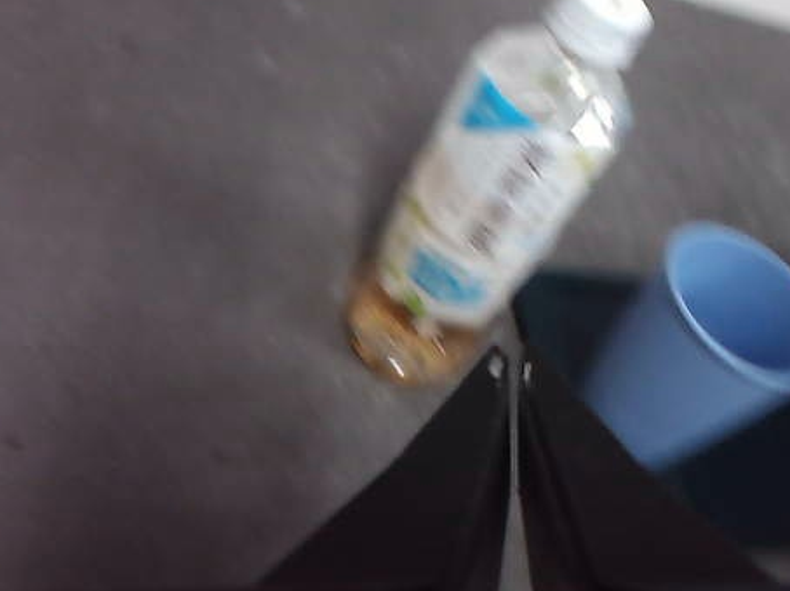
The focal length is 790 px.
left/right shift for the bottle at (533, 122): Right: 6 mm.
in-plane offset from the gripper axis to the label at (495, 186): Left: 8 mm, down: 32 mm.
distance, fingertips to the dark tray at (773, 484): 354 mm.
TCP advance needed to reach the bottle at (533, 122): 158 mm.
